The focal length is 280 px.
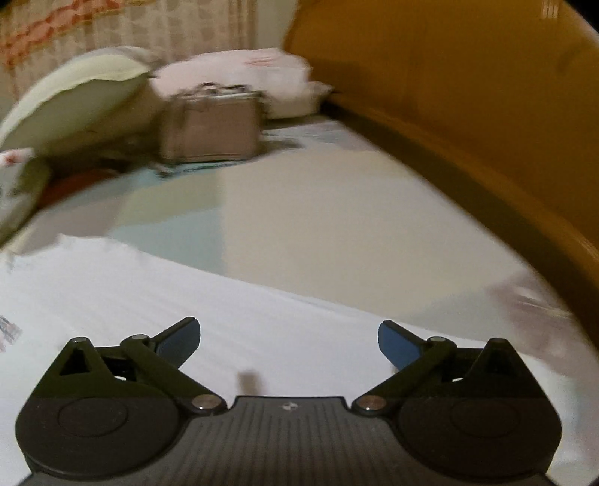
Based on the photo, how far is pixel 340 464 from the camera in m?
0.040

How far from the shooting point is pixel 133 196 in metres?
0.391

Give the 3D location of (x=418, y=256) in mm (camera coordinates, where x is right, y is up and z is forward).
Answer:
(134, 0, 270)

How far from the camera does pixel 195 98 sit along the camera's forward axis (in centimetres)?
44.2

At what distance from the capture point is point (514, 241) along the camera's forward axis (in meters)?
0.256

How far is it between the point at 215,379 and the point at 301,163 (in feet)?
1.206

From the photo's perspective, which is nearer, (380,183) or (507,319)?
(507,319)

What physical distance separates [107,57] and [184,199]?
0.386 meters

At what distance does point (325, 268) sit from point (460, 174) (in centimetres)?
24.6

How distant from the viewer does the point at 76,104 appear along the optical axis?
1.294 feet

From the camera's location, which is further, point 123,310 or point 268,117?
point 268,117

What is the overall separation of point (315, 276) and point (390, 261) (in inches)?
3.10

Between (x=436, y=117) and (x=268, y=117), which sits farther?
(x=268, y=117)

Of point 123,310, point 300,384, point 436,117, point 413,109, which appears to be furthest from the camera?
point 413,109

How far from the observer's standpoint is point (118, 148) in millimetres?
510

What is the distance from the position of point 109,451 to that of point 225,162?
1.575ft

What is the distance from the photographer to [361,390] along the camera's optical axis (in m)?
0.162

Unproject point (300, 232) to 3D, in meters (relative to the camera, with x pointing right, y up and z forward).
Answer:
(0.011, 0.027, 0.305)

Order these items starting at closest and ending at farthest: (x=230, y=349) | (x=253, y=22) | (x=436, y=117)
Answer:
1. (x=230, y=349)
2. (x=436, y=117)
3. (x=253, y=22)

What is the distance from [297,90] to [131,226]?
527 millimetres

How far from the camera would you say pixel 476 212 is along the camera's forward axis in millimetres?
311

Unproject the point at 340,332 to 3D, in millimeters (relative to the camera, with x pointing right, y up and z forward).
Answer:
(37, -55, 197)

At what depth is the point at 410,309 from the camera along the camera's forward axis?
8.46 inches
